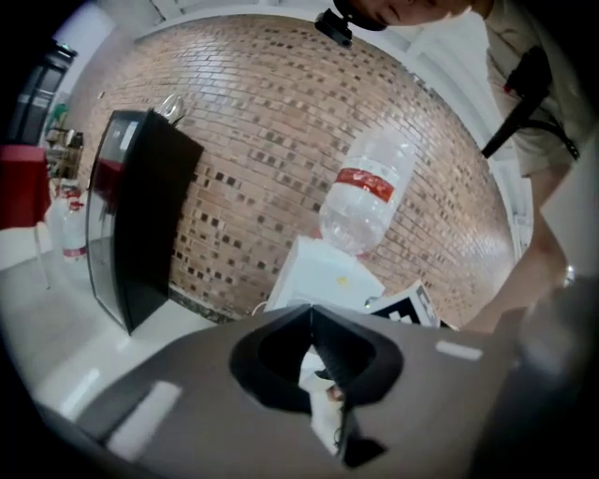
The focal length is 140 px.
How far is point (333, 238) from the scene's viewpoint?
44.7 centimetres

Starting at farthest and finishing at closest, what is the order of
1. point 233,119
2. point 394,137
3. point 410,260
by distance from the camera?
1. point 410,260
2. point 233,119
3. point 394,137

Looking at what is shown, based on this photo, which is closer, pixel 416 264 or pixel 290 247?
pixel 290 247

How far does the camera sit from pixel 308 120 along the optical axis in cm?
62.9

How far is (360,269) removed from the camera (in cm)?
41.8

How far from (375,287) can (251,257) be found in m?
0.64

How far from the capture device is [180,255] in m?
0.71

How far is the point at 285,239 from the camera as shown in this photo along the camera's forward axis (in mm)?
756

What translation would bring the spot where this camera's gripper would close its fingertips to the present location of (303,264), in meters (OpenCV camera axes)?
(-0.011, 0.014, 0.246)

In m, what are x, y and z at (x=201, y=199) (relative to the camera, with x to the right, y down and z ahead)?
(-0.570, -0.212, 0.667)

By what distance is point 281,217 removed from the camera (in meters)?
0.73

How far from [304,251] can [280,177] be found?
477 millimetres

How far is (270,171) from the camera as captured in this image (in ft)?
2.22

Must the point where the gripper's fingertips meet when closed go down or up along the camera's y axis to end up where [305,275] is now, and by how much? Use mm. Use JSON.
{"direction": "down", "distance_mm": 45}

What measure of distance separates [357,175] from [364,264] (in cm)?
60.5

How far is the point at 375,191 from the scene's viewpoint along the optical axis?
1.201 ft

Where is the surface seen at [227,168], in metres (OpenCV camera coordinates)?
(-0.406, -0.366, 0.650)

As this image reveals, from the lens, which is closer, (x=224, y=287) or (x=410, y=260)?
(x=224, y=287)

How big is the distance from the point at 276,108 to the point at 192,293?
1.25 metres

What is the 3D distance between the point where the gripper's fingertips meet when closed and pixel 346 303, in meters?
0.33

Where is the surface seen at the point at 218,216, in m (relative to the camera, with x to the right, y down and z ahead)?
(-0.469, -0.117, 0.696)

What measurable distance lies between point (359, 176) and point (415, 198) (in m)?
0.69

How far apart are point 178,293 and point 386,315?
1.16 m

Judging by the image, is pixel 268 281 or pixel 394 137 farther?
pixel 268 281

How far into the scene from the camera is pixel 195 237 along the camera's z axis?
702 mm

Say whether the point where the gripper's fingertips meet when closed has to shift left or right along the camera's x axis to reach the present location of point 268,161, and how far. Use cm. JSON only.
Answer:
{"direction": "left", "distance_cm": 19.6}

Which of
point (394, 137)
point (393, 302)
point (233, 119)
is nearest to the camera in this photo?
point (393, 302)
